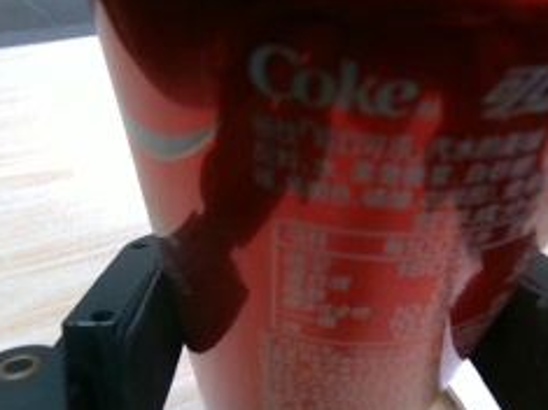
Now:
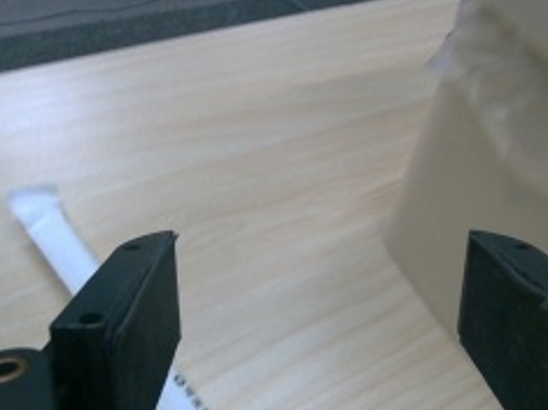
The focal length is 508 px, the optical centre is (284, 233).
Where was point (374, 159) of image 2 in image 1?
out of view
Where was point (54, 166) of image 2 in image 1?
hidden
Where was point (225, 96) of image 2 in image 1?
hidden
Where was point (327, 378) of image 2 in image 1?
out of view
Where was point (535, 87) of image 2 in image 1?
out of view
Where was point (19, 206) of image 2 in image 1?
hidden
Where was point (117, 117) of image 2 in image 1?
hidden
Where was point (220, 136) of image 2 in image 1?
hidden
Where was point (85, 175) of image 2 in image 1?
hidden
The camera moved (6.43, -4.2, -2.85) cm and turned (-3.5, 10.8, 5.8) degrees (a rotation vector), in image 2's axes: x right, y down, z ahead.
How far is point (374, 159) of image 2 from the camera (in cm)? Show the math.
Match in image 1: out of view, so can't triangulate
Depth by eye ≈ 30.8 cm
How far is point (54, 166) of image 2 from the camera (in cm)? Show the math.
Match in image 1: hidden, so can't triangulate
Depth by eye ≈ 27.3 cm
